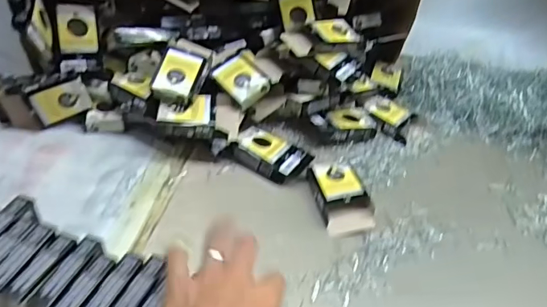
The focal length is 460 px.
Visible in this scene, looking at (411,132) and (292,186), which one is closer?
(292,186)

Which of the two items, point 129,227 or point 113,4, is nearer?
point 129,227

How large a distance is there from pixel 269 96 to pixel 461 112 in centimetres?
29.9

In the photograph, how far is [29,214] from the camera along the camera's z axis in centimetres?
44.0

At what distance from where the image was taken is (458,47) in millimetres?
897

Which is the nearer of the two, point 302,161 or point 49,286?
point 49,286

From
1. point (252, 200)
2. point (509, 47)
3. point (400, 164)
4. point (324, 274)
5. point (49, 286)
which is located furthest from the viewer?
point (509, 47)

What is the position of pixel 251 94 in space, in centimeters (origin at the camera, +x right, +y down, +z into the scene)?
(-2.9, -7.7, 60.2)

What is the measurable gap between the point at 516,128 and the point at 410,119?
0.157 metres

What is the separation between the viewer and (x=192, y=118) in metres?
0.565

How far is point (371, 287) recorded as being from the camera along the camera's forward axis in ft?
1.538

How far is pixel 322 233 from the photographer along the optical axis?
0.520m

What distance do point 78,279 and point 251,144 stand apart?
0.902 feet

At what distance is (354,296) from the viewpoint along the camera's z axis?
1.507 ft

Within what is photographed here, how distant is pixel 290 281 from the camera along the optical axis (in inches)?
18.30

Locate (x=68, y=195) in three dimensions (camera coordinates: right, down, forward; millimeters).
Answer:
(-234, 48, 529)

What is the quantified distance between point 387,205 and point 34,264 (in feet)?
1.262

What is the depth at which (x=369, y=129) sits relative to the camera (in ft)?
2.108

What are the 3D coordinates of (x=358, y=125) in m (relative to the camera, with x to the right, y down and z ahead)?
(0.117, -0.038, 0.637)

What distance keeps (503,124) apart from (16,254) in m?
0.647

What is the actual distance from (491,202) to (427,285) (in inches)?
6.86

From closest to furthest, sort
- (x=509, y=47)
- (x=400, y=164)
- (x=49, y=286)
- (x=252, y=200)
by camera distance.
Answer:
(x=49, y=286), (x=252, y=200), (x=400, y=164), (x=509, y=47)

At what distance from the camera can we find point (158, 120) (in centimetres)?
56.3
